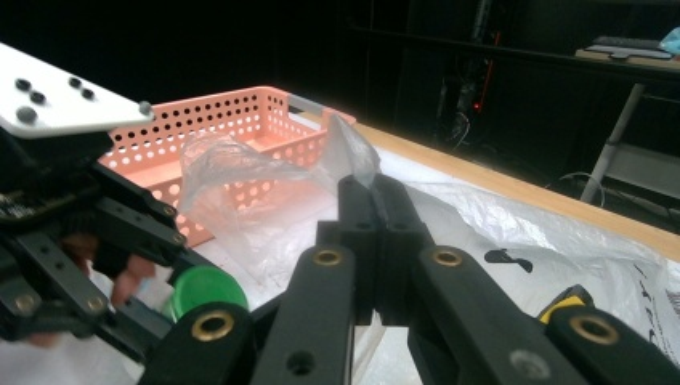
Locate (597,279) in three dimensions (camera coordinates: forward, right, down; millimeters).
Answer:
(296, 221, 75)

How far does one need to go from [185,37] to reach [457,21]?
1.26 meters

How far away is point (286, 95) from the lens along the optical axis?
0.51 meters

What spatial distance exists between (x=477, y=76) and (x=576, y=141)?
0.64 metres

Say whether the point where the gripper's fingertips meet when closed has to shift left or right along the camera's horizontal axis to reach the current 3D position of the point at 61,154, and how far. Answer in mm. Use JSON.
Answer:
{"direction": "left", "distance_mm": 127}

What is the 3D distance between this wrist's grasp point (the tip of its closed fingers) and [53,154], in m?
0.13

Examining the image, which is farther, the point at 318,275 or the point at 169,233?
the point at 169,233

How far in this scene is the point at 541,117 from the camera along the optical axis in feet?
5.34

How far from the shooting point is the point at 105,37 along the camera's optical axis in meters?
0.85

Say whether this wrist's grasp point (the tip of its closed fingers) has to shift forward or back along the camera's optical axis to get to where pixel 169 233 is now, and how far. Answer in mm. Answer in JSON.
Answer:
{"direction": "forward", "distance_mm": 79}

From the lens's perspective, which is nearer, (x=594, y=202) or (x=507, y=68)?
(x=594, y=202)

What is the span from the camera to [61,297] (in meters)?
0.14

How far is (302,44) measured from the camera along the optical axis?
137.2 centimetres

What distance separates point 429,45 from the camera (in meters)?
1.15

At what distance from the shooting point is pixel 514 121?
176.6 cm

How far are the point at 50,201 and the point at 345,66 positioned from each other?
1436 mm

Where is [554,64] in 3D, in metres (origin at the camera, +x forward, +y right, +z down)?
(0.915, 0.568, -0.337)

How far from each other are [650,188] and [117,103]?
1.75 m

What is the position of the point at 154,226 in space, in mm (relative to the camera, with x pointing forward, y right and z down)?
(189, -100, 19)

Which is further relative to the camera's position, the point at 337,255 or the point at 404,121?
the point at 404,121

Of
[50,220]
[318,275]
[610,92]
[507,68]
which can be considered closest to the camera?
[318,275]

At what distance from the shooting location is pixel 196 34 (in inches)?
40.58

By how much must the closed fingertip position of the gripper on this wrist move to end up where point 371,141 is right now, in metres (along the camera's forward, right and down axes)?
(0.498, 0.047, -0.095)

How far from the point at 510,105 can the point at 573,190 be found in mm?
517

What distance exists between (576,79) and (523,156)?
420 millimetres

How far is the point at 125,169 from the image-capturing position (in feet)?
1.47

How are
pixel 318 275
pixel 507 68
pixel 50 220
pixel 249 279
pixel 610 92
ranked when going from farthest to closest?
pixel 507 68 > pixel 610 92 > pixel 249 279 > pixel 50 220 > pixel 318 275
